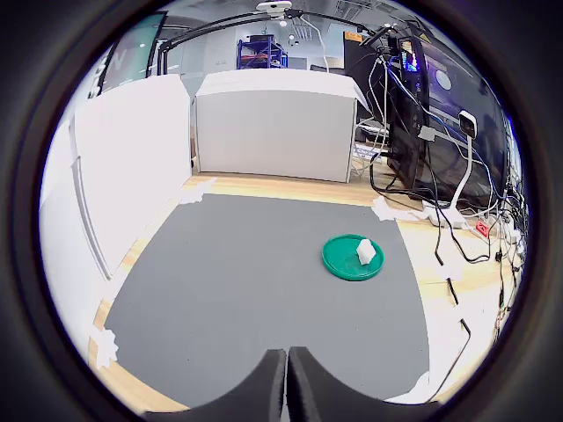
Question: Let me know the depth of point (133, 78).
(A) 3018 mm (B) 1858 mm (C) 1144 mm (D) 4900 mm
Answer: B

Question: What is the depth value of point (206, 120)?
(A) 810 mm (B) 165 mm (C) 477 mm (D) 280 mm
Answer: C

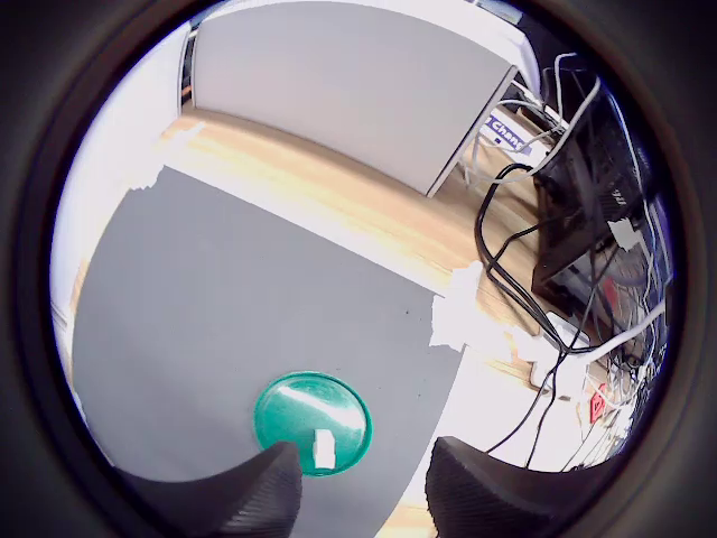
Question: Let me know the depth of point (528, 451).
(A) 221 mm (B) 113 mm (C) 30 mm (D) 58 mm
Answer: A

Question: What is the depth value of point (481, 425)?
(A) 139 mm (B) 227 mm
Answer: B

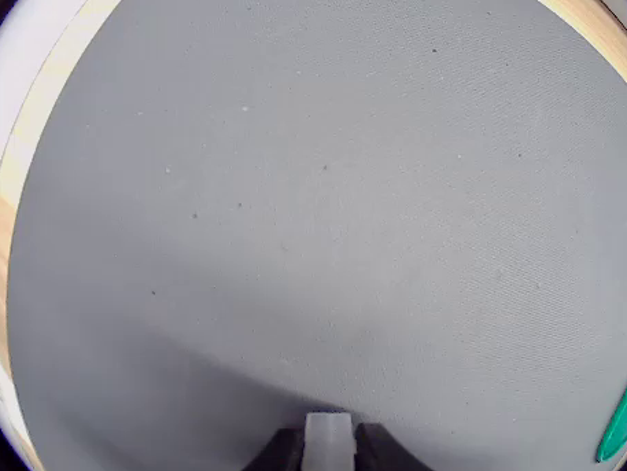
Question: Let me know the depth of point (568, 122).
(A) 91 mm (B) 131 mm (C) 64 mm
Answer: A

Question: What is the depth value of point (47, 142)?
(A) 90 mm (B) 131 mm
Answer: A

